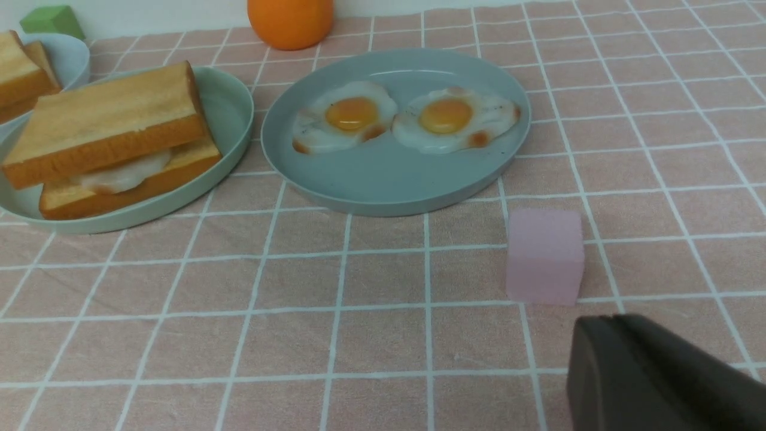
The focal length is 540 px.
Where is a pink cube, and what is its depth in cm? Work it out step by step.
Location: (544, 254)
Edge pixels: (544, 303), (546, 208)
Apparent span = sqrt((546 - 544)^2 + (303 - 208)^2) = 95 px
True span: about 4.7 cm
Distance from the camera = focal length * true span / apparent span = 540 * 4.7 / 95 = 26.7 cm
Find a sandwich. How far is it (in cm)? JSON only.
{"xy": [108, 129], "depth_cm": 34.6}
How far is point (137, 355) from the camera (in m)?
0.276
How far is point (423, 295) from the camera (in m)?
0.285
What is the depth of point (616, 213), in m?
0.315
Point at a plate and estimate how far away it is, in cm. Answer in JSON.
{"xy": [230, 114], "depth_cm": 42.2}
